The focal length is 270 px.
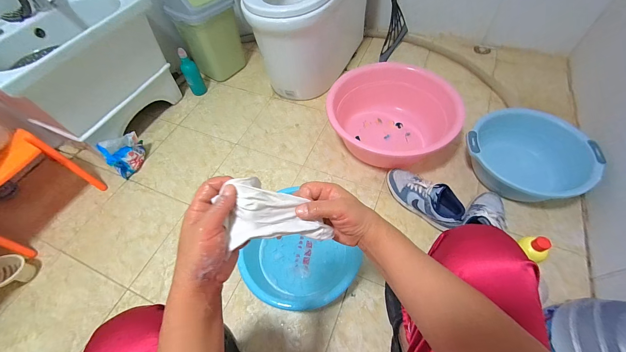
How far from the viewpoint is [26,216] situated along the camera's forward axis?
104.1 centimetres

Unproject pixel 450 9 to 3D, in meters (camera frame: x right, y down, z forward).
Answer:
(0.725, -0.881, 1.419)

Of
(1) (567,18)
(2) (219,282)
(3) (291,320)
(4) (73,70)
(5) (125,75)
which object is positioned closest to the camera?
(2) (219,282)

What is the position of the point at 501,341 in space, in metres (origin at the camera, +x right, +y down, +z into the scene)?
(0.175, 0.154, 0.251)

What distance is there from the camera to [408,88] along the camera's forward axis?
1066 millimetres

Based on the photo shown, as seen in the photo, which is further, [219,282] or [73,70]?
[73,70]

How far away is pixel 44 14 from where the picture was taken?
0.90 metres

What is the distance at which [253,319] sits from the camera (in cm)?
77.2

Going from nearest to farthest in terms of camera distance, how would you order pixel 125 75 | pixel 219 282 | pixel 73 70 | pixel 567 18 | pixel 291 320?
pixel 219 282, pixel 291 320, pixel 73 70, pixel 125 75, pixel 567 18

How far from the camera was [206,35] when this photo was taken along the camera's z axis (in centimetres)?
112.7

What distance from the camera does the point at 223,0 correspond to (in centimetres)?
109.8

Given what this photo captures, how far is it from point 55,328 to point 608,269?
5.085 ft

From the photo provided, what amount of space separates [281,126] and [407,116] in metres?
0.54

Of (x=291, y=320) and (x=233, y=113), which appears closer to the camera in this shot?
(x=291, y=320)

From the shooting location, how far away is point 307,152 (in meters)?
1.09

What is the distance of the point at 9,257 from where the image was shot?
0.85 metres

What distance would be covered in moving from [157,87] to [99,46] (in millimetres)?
265

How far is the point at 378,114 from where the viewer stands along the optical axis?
1.15 m

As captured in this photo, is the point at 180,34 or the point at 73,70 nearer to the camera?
the point at 73,70

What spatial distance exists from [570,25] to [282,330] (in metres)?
1.61

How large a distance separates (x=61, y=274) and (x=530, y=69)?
2010 mm

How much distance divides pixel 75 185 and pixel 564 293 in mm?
1759

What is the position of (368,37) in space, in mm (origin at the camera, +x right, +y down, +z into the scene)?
(297, -736, 1435)
